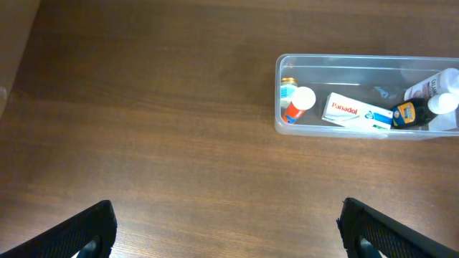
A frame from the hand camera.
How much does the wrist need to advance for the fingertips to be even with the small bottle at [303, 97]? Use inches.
10.1 inches
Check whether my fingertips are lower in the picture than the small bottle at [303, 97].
yes
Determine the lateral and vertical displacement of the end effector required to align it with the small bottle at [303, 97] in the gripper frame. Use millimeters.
right by 106 millimeters, down by 36 millimeters
